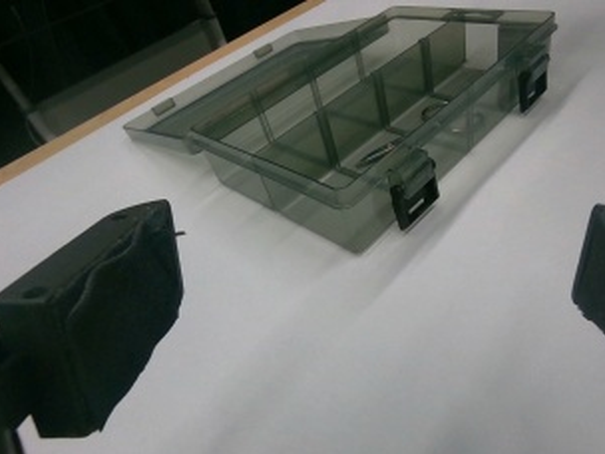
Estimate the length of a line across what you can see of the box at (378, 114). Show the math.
Physical span ~ 21.6 cm
Opposite edges: (234, 191), (553, 23)
Span in pixels = sqrt((553 - 234)**2 + (191 - 23)**2) = 361 px
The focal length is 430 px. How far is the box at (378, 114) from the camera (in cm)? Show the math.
Distance = focal length * physical span / span in pixels = 430 * 21.6 / 361 = 25.7 cm
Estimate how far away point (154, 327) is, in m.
0.085
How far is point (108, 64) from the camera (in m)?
1.619
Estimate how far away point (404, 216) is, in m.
0.205
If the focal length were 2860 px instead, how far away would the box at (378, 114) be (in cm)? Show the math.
Distance = focal length * physical span / span in pixels = 2860 * 21.6 / 361 = 171.1 cm
